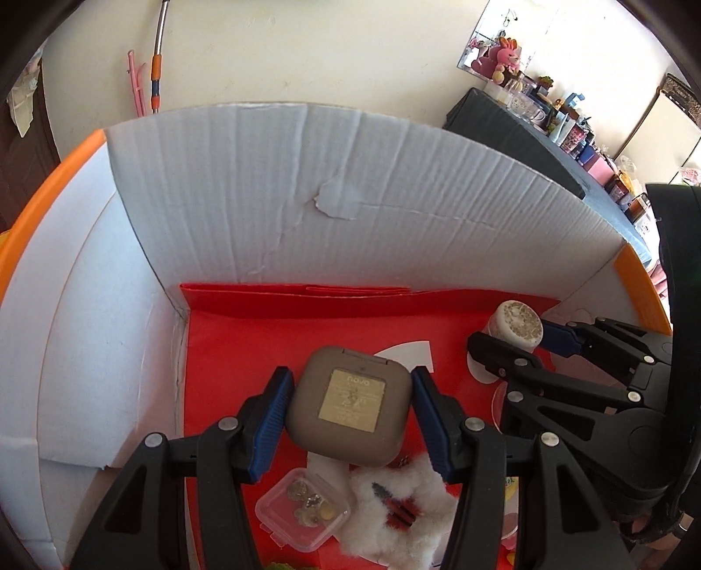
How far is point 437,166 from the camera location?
3.22 inches

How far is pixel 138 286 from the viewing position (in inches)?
3.17

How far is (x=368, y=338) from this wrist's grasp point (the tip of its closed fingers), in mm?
25

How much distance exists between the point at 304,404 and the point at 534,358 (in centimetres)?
11.1

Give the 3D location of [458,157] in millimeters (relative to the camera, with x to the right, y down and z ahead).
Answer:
(38, -52, 79)

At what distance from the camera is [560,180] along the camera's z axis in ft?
1.591

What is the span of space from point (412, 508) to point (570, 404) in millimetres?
85

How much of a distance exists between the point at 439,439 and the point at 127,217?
130 mm

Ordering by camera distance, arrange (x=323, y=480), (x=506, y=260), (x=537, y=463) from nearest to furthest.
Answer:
(x=537, y=463)
(x=323, y=480)
(x=506, y=260)

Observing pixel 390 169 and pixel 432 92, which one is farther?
pixel 432 92

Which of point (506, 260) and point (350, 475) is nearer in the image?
point (350, 475)

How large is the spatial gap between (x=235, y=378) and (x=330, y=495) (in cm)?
7.1

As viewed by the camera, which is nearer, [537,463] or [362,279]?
[537,463]

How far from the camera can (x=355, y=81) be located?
2.386ft

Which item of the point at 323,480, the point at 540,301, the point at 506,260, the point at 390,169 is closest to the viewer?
the point at 390,169

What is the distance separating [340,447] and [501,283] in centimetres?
12.9

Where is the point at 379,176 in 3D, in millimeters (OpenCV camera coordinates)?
(10, -43, 83)

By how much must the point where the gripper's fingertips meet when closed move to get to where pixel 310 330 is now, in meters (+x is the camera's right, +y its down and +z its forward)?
(-0.021, -0.021, 0.010)

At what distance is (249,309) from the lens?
0.419 ft

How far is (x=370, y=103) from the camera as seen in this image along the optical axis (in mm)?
820

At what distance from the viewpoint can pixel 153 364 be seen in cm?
8.9

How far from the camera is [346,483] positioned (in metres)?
0.104

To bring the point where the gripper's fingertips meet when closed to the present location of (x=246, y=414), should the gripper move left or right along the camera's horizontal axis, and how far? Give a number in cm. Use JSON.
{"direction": "left", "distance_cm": 3.6}

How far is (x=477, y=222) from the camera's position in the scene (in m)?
0.106

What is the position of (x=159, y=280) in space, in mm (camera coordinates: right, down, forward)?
(-87, -11, 100)

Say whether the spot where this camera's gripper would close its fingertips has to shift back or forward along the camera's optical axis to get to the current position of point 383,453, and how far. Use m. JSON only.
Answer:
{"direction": "back", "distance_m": 0.040}
